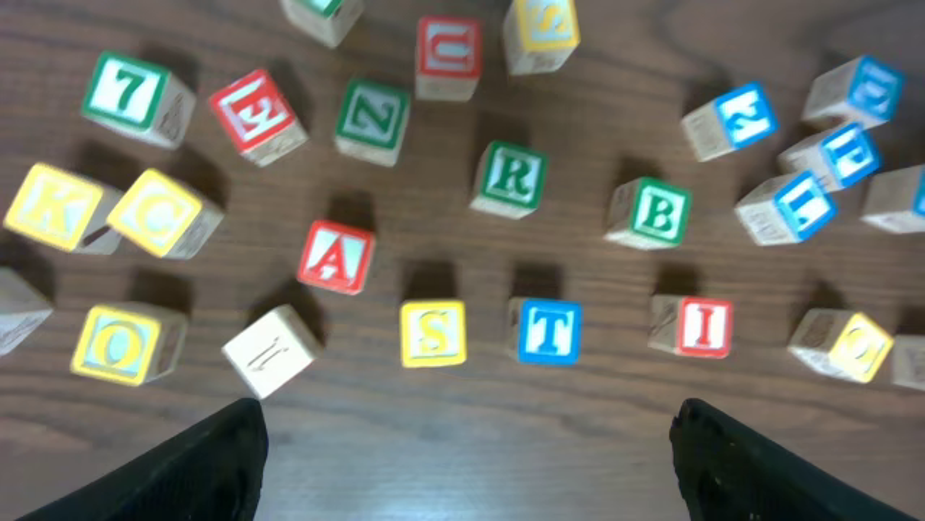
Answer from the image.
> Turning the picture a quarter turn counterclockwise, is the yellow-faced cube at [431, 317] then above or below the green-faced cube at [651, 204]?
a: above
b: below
b
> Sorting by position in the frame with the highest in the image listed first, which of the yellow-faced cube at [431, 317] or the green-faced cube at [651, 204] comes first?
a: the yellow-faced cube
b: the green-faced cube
b
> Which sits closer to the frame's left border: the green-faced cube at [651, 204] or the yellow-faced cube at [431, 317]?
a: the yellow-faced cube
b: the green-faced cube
a
